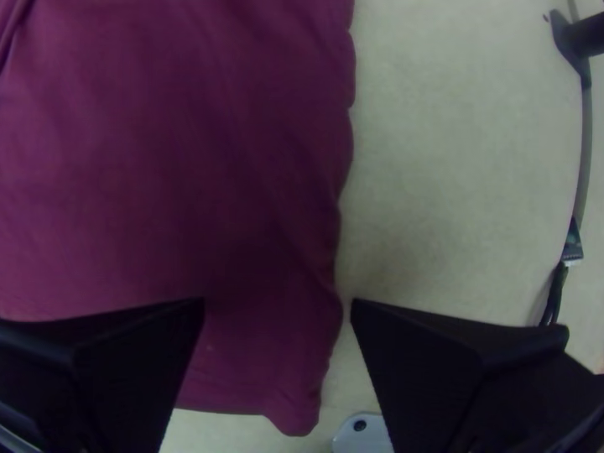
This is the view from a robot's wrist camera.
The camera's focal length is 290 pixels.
Operator: Point <267, 311> is how far from point <430, 294>?
A) 4 centimeters
B) 8 centimeters
C) 1 centimeter
D) 2 centimeters
Robot: B
Operator: Depth to point <178, 153>, please.
A) 3 centimeters
B) 11 centimeters
C) 6 centimeters
Robot: B
Operator: Point <228, 231> and point <411, 60>: distance?
A) 22 centimeters
B) 11 centimeters
Robot: B
Operator: What's the distance to point <215, 30> from the camera position?
A) 10 centimeters
B) 5 centimeters
Robot: A
Operator: How far off is point <267, 311> from whoever took this picture?
A) 12 centimeters
B) 25 centimeters
Robot: A
Operator: Estimate depth: point <430, 294>.
A) 4 centimeters
B) 7 centimeters
C) 13 centimeters
D) 23 centimeters
Robot: C
Operator: How far is point <228, 231> from me, looking through this camera?
A) 6 centimeters
B) 11 centimeters
Robot: B
Operator: How far does point <411, 60> lie from the point of view of this shot?
A) 11 centimeters
B) 46 centimeters
C) 95 centimeters
D) 23 centimeters
Robot: A
